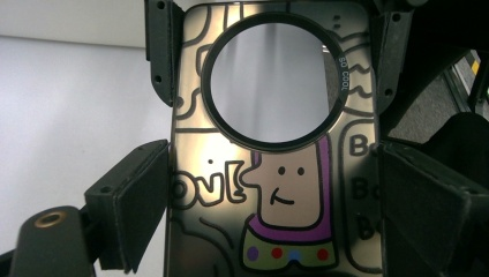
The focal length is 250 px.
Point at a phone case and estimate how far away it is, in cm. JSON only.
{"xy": [255, 225], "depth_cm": 8.2}
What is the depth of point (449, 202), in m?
0.054
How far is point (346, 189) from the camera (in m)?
0.083
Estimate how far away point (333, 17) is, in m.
0.092
